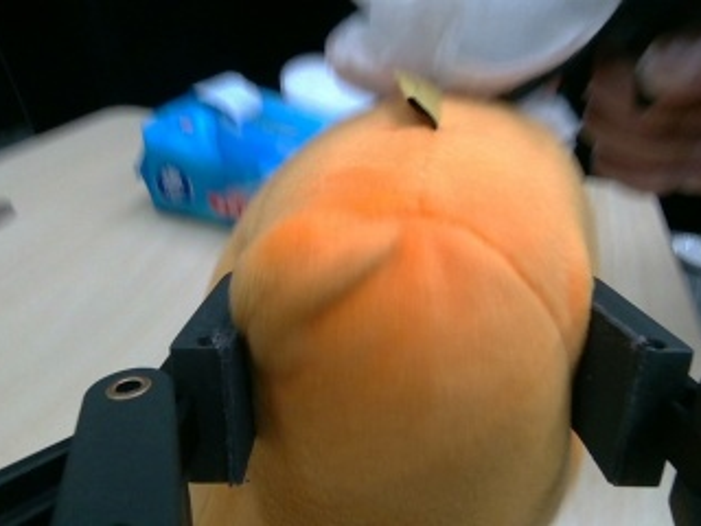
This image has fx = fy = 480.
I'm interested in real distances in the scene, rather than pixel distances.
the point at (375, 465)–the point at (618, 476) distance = 3.8 cm
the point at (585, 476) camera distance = 20.4 cm
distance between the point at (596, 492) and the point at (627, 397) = 16.5 cm
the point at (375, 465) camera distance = 6.9 cm
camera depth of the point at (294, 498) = 7.4 cm
